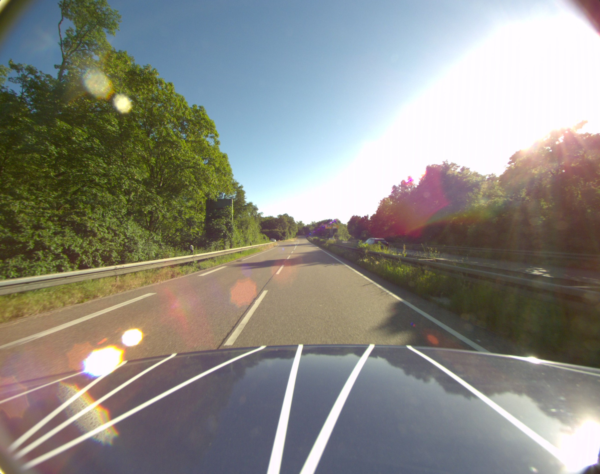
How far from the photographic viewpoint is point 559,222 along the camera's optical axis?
1521 cm

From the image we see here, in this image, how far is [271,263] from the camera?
548 inches

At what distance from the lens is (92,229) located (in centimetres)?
823

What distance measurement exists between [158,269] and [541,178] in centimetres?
2624

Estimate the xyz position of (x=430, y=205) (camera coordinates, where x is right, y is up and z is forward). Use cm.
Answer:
(1868, 489, 3053)

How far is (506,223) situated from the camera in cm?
1862

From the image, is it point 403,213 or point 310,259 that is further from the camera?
point 403,213

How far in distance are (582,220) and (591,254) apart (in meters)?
4.26

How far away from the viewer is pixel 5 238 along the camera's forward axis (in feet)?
20.1

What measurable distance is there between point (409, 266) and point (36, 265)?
40.6 feet

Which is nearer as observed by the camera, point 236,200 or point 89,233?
point 89,233

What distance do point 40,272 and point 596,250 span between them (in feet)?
85.7

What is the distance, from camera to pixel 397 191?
7956 cm

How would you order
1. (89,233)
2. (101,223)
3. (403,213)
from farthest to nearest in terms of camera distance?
(403,213)
(101,223)
(89,233)

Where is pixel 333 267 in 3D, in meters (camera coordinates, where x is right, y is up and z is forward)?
(1.72, -1.48, 11.24)

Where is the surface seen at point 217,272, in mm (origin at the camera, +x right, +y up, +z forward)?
(-4304, -1691, 10816)

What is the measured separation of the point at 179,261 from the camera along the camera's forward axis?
31.2ft

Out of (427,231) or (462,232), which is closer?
(462,232)

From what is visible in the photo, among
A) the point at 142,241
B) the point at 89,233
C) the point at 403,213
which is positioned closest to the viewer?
the point at 89,233

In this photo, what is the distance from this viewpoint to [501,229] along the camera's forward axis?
18.4 meters

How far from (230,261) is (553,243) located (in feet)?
73.7

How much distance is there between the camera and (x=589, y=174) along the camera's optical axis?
12.2 m

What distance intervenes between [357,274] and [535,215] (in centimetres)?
1718
